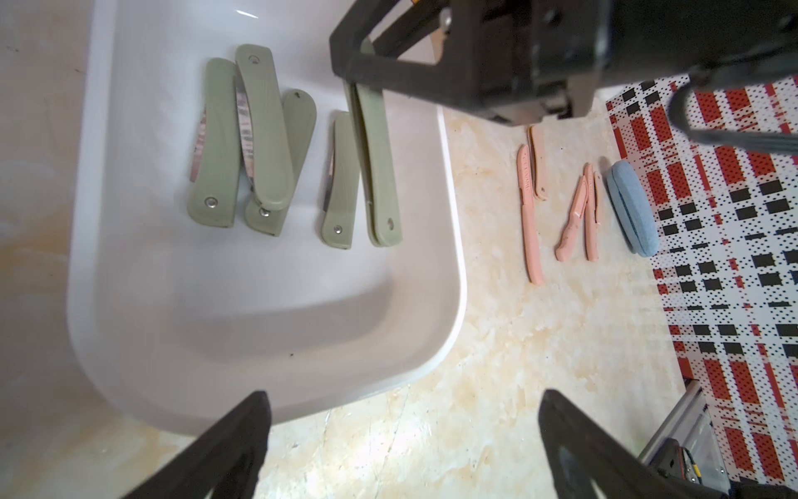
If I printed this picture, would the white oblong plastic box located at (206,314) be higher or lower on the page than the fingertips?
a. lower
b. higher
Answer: b
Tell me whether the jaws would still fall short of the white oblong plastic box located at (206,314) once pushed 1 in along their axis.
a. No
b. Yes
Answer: b
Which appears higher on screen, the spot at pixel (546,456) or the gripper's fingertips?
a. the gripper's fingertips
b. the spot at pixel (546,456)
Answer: a
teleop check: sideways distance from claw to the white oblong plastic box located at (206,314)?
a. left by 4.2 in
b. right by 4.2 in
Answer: a
